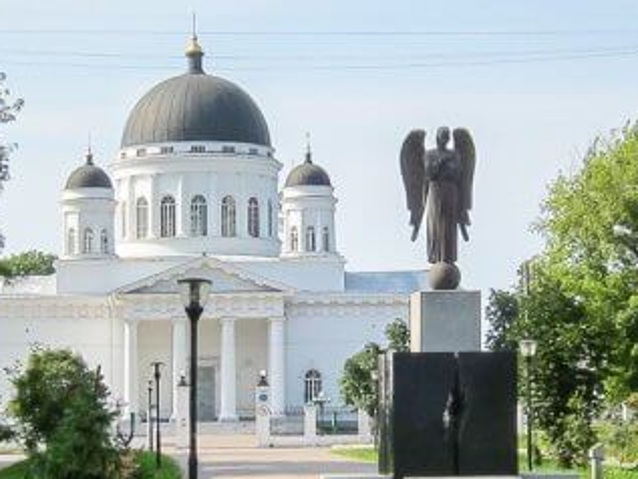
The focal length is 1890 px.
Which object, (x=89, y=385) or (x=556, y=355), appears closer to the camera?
(x=89, y=385)

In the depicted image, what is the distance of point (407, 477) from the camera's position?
27595 mm

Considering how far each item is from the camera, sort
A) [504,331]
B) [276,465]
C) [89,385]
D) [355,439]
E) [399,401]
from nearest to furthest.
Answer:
[89,385] → [399,401] → [276,465] → [504,331] → [355,439]

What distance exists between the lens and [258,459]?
59319 millimetres

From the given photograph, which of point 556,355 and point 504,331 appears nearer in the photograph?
point 556,355

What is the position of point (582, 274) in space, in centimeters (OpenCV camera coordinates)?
(1030, 137, 7437)

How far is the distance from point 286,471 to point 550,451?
21.9 ft

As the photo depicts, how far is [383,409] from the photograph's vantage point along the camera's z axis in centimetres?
2835

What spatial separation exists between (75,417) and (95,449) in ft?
0.83

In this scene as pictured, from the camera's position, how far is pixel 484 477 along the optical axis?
2743 centimetres

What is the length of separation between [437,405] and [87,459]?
1726 cm

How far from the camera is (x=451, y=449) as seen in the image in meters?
27.6

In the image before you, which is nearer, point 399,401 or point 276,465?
point 399,401

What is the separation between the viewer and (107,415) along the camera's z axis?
10406mm

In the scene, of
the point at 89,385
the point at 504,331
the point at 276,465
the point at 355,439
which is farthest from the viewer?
the point at 355,439

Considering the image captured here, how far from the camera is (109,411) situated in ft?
34.3

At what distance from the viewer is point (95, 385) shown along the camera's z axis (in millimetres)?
10752

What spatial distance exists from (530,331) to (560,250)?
18621 mm

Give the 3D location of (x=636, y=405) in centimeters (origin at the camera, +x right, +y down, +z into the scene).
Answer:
(1190, 621, 7139)

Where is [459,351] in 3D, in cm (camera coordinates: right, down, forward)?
(201, 160, 2720)

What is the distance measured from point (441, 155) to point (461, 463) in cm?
465

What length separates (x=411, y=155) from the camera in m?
29.3

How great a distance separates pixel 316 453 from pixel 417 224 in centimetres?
3788
